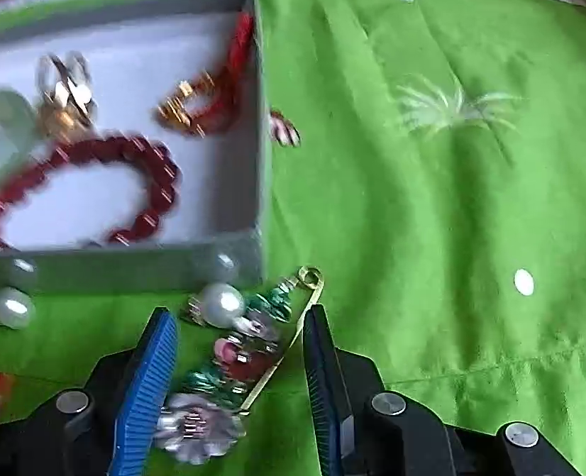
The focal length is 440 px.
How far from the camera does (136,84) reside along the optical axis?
206 mm

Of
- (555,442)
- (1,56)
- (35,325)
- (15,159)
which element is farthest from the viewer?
(1,56)

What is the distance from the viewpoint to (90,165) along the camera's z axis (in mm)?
172

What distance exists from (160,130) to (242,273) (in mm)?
89

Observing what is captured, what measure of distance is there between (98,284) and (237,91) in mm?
102

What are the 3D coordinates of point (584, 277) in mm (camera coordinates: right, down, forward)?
(113, 16, 142)

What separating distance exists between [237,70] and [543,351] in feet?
0.54

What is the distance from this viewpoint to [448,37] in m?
0.24

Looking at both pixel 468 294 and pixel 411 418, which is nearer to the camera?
pixel 411 418

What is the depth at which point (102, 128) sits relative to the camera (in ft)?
0.62

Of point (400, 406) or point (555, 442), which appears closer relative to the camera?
point (400, 406)

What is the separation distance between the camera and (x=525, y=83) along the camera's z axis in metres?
0.21

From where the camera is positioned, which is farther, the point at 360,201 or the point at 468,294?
the point at 360,201

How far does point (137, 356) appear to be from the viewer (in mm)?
92

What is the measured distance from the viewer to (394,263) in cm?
14.8

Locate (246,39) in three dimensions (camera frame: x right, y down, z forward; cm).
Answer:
(-2.0, -9.0, 18.3)

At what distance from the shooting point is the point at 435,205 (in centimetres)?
16.3

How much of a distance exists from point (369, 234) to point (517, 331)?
0.06m

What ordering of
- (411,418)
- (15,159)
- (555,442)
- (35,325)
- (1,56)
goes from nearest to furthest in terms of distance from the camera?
(411,418) → (555,442) → (35,325) → (15,159) → (1,56)

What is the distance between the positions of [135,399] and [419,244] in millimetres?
110

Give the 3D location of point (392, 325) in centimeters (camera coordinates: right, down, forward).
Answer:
(3.2, 2.8, 13.4)

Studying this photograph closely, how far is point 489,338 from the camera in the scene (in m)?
0.13

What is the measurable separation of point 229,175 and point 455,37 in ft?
0.58
